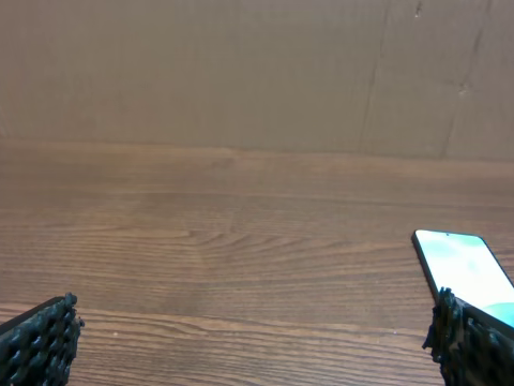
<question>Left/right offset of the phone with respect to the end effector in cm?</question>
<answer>right 22.3 cm</answer>
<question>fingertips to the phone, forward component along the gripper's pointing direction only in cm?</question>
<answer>21.6 cm</answer>
